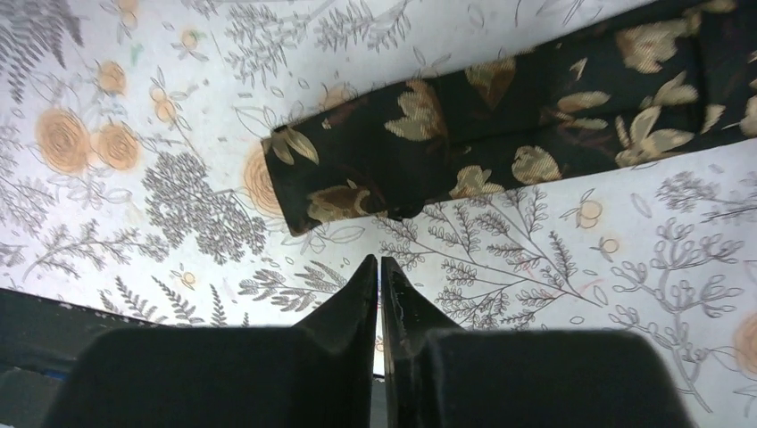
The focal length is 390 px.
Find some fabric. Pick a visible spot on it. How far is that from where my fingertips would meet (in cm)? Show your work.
Where the fingertips would meet: at (380, 266), depth ≈ 14.9 cm
Fabric: at (627, 95), depth ≈ 15.5 cm
Ahead = object depth − fingertip depth = 15.5 − 14.9 = 0.6 cm
Right of the fingertips ≈ 10.0 cm
Down from the fingertips ≈ -6.8 cm
Total distance = √(ahead² + right² + down²) = √(0.6² + 10.0² + (-6.8)²) = 12.1 cm
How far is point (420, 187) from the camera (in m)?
0.144
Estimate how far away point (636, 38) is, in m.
0.151
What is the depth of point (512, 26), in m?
0.172
